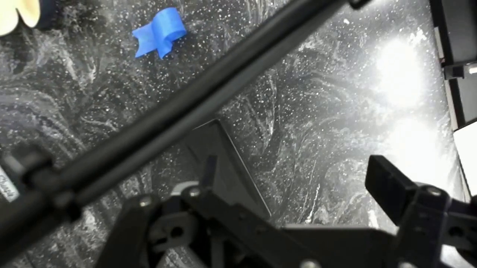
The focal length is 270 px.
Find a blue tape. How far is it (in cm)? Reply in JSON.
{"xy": [156, 35], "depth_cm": 26.2}
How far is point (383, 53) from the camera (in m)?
0.290
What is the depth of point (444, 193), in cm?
11.4
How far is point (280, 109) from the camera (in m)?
0.298
